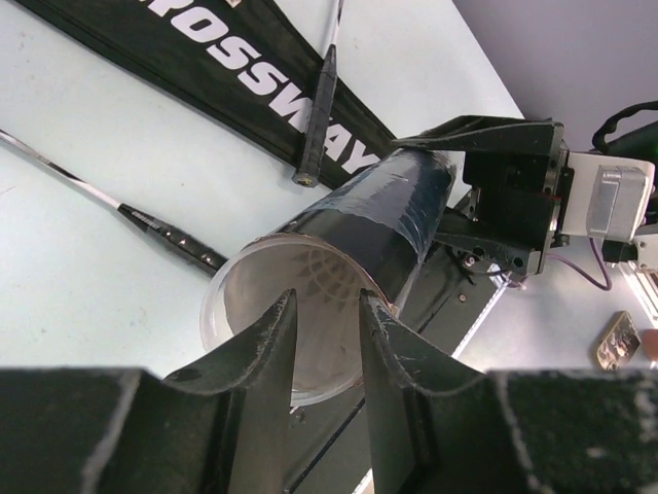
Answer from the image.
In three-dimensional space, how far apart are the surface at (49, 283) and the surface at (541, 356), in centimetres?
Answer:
67 cm.
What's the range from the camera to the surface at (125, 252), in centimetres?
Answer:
38 cm.
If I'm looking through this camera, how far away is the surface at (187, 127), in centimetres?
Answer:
43 cm.
